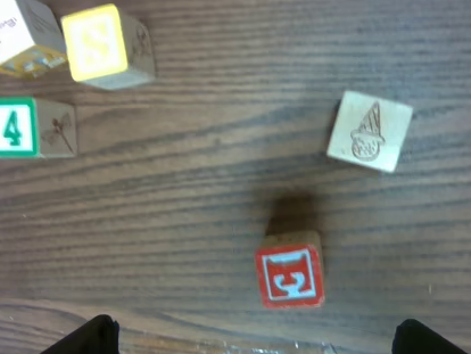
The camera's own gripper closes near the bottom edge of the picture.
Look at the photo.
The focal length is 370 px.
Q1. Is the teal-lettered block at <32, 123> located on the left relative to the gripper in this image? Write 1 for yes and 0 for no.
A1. 1

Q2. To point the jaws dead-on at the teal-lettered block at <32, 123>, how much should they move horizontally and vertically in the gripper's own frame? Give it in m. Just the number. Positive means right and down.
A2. [-0.120, -0.030]

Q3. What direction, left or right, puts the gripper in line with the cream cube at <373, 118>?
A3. right

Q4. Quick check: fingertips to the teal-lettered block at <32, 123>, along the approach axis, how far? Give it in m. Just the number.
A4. 0.115

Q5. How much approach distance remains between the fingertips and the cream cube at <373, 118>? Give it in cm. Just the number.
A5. 8.7

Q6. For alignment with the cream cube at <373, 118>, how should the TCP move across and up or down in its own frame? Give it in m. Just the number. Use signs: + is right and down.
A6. [0.046, -0.038]

